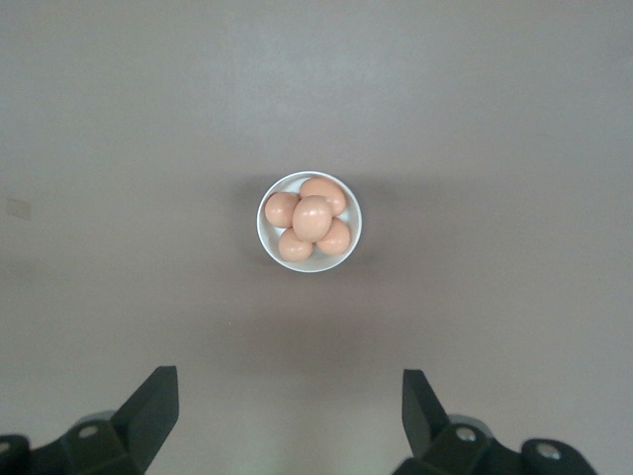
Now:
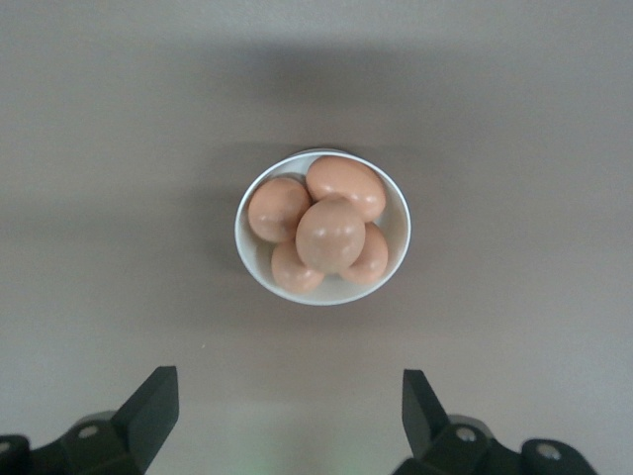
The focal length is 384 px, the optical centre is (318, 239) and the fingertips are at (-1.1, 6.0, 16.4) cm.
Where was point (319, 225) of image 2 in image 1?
[304, 209]
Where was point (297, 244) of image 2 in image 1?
[293, 226]
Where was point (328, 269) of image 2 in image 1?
[312, 240]
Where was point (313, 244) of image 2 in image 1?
[301, 223]
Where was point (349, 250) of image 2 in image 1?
[322, 225]
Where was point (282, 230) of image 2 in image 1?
[284, 218]
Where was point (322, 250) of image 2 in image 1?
[307, 226]
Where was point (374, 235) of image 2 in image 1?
[340, 223]
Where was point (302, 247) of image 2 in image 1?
[296, 227]
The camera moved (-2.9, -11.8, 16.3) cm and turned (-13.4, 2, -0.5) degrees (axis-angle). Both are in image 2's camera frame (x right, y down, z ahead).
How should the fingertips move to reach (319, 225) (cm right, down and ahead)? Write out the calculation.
Same point in image 1: (304, 209)
Lens distortion: small
With the camera's turn undone = (304, 209) rotated by (13.4, -2, 0.5) degrees = (290, 115)
Disparity in y = 115 - 225 = -110 px
Pixels from centre = 115 - 239 = -124 px
Depth = (focal length × move down - pixels from centre × move ahead) / disparity = (384 × (-11.8) - (-124) × 16.3) / (-110) = (-4531.2 - (-2021.2)) / (-110) = -2510 / (-110) = 22.8 cm
Right of the camera = (x - centre x) × depth / focal length = (319 - 318) × 22.8 / 384 = 0.1 cm
Down from the camera = (y - centre y) × depth / focal length = (225 - 239) × 22.8 / 384 = -0.8 cm
From the fingertips = (right, down, depth) - fingertips = (0.1, -0.8, 22.8) - (-1.1, 6.0, 16.4) = (1.2, -6.8, 6.4) cm
If I closed now, would that point be between the fingertips? no
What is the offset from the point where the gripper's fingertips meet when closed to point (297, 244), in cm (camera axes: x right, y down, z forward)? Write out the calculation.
Same point in image 1: (293, 226)
Lens distortion: small
With the camera's turn undone = (293, 226) rotated by (13.4, -2, 0.5) degrees = (279, 133)
Disparity in y = 133 - 244 = -111 px
Pixels from centre = 133 - 239 = -106 px
Depth = (focal length × move down - pixels from centre × move ahead) / disparity = (384 × (-11.8) - (-106) × 16.3) / (-111) = (-4531.2 - (-1727.8)) / (-111) = -2803.4 / (-111) = 25.3 cm
Right of the camera = (x - centre x) × depth / focal length = (297 - 318) × 25.3 / 384 = -1.4 cm
Down from the camera = (y - centre y) × depth / focal length = (244 - 239) × 25.3 / 384 = 0.3 cm
From the fingertips = (right, down, depth) - fingertips = (-1.4, 0.3, 25.3) - (-1.1, 6.0, 16.4) = (-0.3, -5.7, 8.9) cm
If I closed now, would that point be between the fingertips? no
